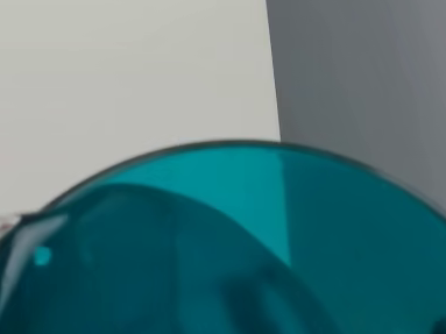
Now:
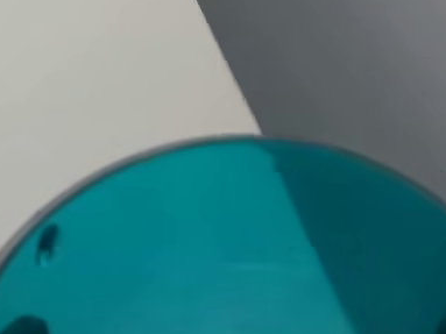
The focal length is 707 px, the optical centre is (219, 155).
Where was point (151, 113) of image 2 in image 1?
[173, 48]
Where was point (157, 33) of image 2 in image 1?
out of view
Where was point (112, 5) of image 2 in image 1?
out of view
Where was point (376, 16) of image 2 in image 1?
[423, 21]
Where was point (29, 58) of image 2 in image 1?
out of view
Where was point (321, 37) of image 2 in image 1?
[352, 18]
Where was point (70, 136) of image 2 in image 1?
[80, 46]
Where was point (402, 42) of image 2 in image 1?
[439, 59]
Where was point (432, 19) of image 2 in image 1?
out of view
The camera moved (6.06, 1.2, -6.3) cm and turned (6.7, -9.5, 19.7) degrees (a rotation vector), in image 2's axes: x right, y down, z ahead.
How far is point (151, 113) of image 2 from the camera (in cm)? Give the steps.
Same point in image 1: (173, 48)
Lens distortion: small
With the camera's turn undone = (173, 48) rotated by (-6.7, 9.5, -19.7) degrees = (269, 132)
Disparity in x = 269 - 151 = 118 px
Pixels from centre = 269 - 219 = 50 px
Depth = (focal length * move right - pixels from centre * move ahead) / disparity = (707 * 6.06 - 50 * (-6.3)) / 118 = (4284.42 - (-315)) / 118 = 4599.42 / 118 = 39.0 cm
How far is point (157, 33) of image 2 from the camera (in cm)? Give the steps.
Same point in image 1: out of view, so can't triangulate
Depth ≈ 41.7 cm
